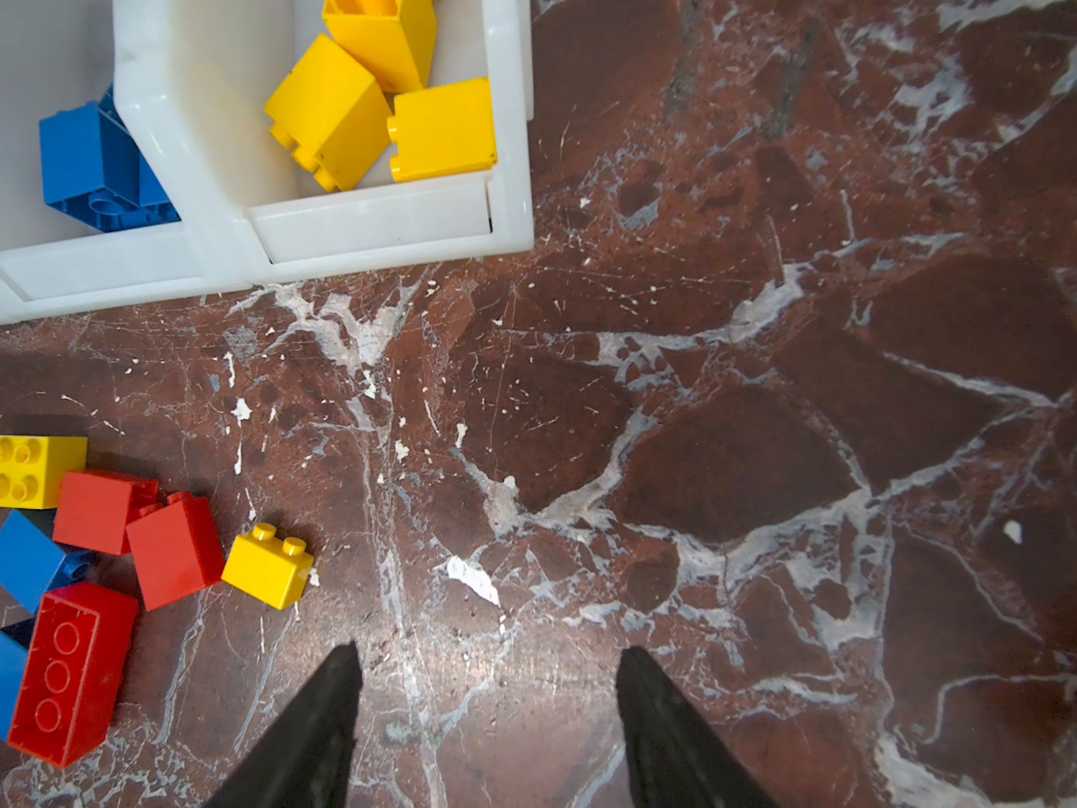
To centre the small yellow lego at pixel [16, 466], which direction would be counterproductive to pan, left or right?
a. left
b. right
b. right

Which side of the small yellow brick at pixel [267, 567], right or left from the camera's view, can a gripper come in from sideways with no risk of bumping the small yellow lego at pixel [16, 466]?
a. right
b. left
a. right

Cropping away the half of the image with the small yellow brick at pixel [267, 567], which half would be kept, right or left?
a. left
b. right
b. right

